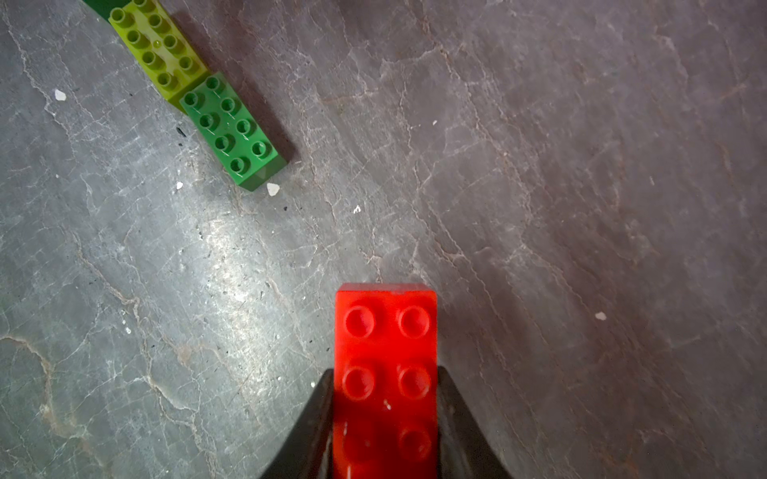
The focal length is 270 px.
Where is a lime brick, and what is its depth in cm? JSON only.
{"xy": [171, 64], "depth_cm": 17.1}
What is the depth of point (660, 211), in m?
0.192
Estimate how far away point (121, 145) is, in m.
0.185
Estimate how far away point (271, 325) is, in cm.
18.1
